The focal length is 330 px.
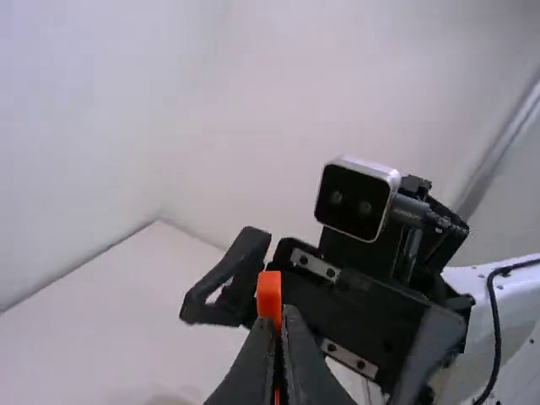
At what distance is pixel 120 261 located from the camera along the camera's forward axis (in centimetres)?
77.5

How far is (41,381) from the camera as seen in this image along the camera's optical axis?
458 mm

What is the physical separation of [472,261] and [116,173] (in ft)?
3.326

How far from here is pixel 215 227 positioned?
1038 millimetres

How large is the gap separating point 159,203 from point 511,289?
91.1 centimetres

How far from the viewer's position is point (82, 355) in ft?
1.698

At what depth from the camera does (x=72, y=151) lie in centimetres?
54.0

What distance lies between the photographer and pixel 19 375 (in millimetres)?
455

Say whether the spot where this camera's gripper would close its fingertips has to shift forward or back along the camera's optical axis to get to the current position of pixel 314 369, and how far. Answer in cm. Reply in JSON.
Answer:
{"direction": "back", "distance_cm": 3.4}

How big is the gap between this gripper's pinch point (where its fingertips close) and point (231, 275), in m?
0.094

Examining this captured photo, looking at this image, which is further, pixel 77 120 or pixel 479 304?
pixel 77 120

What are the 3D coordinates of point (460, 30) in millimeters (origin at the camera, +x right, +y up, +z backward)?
(472, 452, -842)

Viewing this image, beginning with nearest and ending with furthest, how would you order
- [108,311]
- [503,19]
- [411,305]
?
[411,305] → [108,311] → [503,19]

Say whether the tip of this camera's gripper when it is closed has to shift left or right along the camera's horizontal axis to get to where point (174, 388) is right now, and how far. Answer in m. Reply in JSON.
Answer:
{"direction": "left", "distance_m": 0.156}

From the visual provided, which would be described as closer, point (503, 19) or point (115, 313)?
point (115, 313)

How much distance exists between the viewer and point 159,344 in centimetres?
60.0

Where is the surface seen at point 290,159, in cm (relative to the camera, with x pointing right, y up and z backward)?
(3.9, 13.6, -96.1)

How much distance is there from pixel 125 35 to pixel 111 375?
549 millimetres

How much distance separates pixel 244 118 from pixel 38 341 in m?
0.694

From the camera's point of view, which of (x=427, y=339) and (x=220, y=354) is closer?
(x=427, y=339)

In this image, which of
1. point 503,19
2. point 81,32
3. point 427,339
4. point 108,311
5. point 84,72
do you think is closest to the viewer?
point 427,339

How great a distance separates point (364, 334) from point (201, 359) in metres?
0.496

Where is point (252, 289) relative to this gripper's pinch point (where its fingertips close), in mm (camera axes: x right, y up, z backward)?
(-17, -21, -124)

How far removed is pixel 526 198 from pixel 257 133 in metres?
0.797

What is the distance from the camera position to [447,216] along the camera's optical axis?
27.0 cm

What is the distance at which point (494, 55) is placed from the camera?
2.785 ft

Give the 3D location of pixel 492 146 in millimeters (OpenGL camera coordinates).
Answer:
(594, 164, -902)
